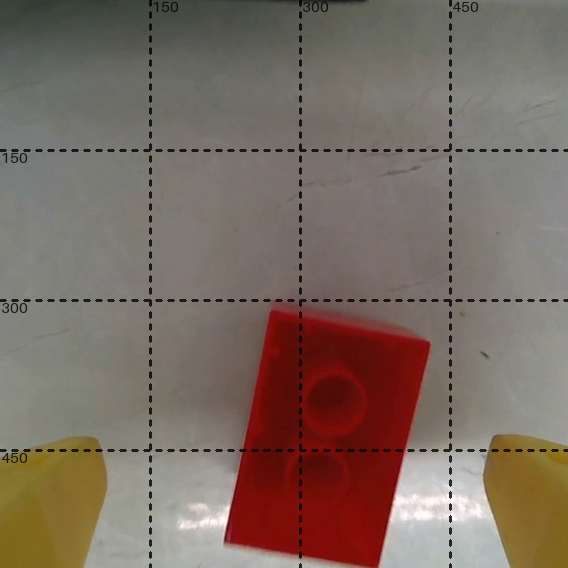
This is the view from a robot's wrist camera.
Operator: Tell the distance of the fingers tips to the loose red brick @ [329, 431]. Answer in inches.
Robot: 0.4 inches.
